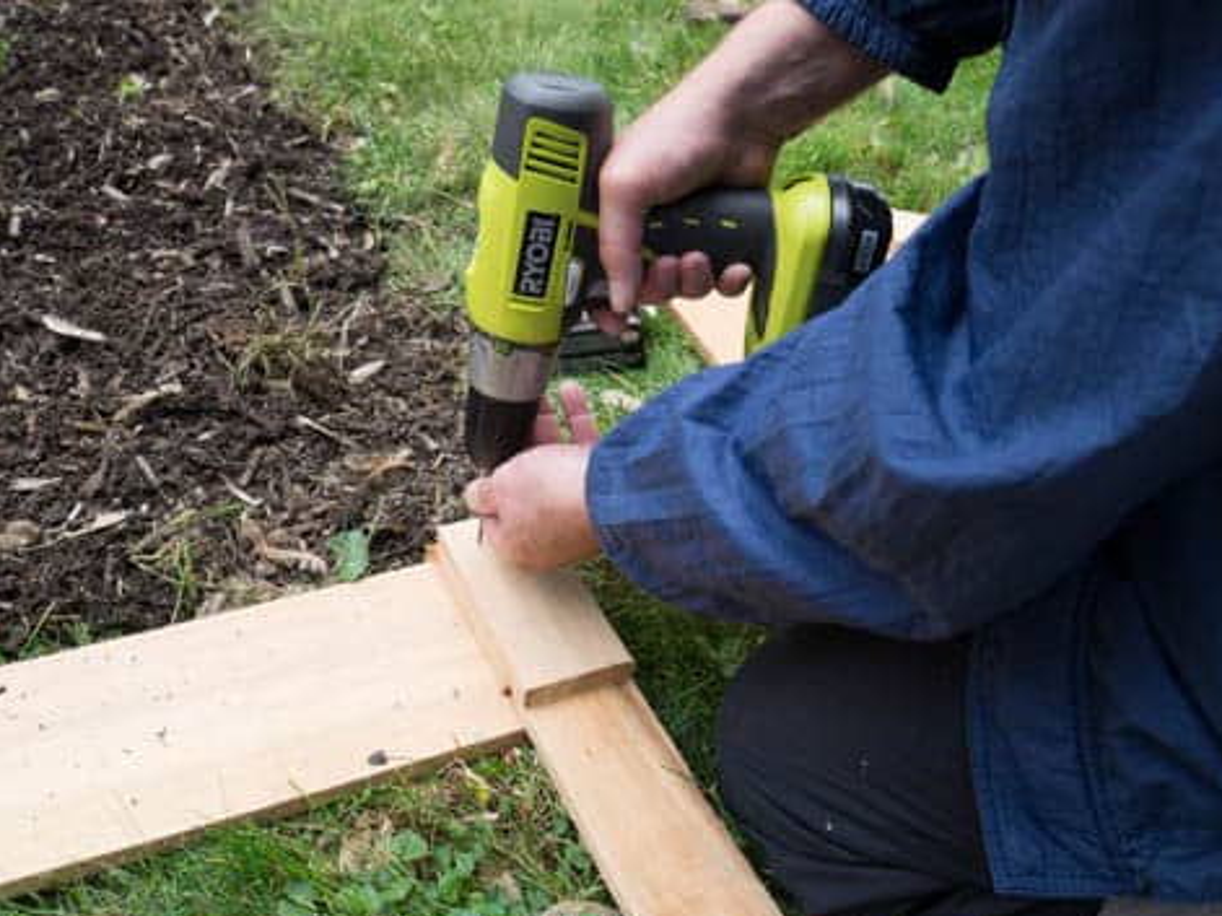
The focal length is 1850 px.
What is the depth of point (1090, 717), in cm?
83.2
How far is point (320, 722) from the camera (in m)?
0.96
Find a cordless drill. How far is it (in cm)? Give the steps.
Pixel: (569, 271)
Endpoints: (465, 276), (886, 208)
Apparent size = √((886 - 465)² + (276 - 208)²) = 426 px
Actual size ≈ 22.0 cm
Depth = focal length × actual size / apparent size = 1850 × 22.0 / 426 = 95.5 cm
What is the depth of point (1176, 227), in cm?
66.7
